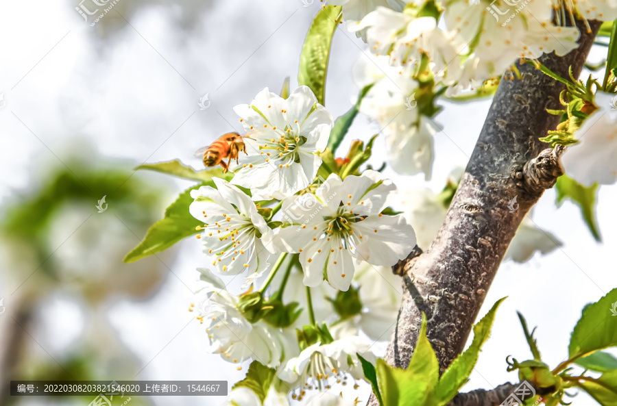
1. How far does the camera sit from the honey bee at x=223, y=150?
Roughly 17.5 cm from the viewpoint.
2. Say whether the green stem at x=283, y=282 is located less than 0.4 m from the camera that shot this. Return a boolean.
true
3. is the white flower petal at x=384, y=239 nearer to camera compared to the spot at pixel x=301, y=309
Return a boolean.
true
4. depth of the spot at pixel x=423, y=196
20.9 cm or so.
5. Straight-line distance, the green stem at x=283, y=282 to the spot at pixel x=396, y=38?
Roughly 7.4 cm in a straight line.
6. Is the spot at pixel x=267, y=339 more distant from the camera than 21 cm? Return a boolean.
false
